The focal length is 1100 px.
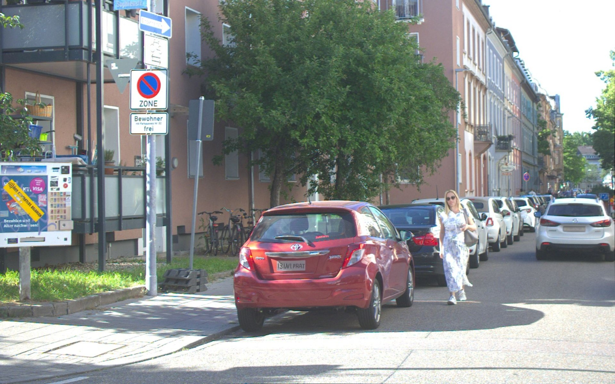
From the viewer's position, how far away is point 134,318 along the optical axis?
45.0 feet

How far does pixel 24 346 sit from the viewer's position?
11.4 m

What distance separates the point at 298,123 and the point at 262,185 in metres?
7.59

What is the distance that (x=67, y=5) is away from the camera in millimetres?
17779

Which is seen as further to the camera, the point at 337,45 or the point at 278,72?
the point at 337,45

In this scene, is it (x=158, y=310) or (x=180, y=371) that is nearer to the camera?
(x=180, y=371)

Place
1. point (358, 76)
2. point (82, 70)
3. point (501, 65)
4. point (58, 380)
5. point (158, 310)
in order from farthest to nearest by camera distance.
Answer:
point (501, 65) → point (358, 76) → point (82, 70) → point (158, 310) → point (58, 380)

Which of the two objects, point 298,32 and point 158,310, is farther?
point 298,32

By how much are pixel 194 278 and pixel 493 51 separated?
53.3 metres

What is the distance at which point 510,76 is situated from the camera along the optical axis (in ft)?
255

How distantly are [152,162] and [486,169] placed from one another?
39285mm

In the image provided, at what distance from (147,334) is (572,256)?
52.2 feet

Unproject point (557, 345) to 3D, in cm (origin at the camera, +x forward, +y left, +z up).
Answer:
(1104, -254, -158)

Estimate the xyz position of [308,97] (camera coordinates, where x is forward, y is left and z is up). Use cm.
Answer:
(2560, -7, 210)

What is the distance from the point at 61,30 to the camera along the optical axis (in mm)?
17902

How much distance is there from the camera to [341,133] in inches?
992

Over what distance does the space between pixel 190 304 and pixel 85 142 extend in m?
7.05

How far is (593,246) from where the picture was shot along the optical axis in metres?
24.4

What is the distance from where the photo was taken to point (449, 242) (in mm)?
15854

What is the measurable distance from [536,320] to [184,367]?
4.87 m

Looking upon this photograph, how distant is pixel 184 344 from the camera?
470 inches

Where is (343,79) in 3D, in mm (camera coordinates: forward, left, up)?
(25328, -873, 2489)

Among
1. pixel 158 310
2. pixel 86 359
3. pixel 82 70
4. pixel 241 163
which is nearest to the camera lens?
pixel 86 359
